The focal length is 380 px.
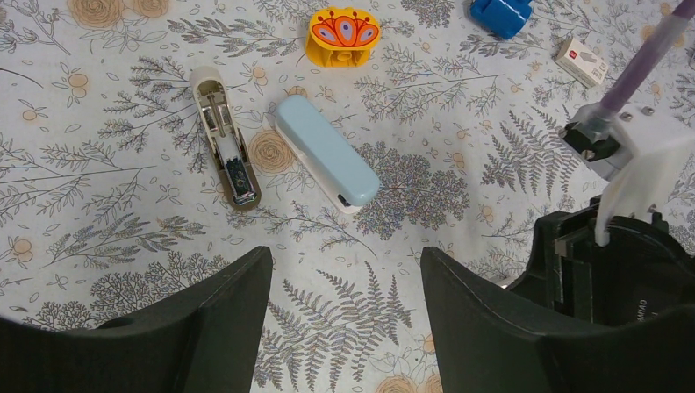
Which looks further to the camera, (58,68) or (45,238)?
(58,68)

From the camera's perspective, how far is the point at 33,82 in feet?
0.950

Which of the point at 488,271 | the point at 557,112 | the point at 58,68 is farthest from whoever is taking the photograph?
the point at 557,112

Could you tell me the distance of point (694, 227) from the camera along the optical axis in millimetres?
434

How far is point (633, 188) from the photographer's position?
189mm

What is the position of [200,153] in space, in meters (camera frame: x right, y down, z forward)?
(-0.120, -0.035, 0.311)

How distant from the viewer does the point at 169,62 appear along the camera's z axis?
0.317 meters

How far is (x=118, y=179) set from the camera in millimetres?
293

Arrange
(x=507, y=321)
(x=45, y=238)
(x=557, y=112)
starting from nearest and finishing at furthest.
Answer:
(x=507, y=321) < (x=45, y=238) < (x=557, y=112)

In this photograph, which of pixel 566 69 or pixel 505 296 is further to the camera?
pixel 566 69

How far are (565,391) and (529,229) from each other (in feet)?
1.170

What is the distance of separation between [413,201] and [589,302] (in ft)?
0.578

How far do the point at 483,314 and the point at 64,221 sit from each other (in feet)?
1.019

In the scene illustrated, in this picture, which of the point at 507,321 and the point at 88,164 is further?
the point at 88,164

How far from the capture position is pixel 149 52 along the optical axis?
0.314 meters

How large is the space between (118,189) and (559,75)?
1.489 feet

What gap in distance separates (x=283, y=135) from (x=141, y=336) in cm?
27.3

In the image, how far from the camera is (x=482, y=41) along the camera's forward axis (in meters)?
0.400

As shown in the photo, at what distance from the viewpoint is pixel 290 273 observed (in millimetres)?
314

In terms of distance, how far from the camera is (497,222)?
0.370 m

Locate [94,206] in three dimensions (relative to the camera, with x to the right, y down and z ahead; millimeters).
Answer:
(-191, 8, 286)

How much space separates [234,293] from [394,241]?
0.250 metres

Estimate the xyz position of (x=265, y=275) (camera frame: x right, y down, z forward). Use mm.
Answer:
(-30, 29, 138)
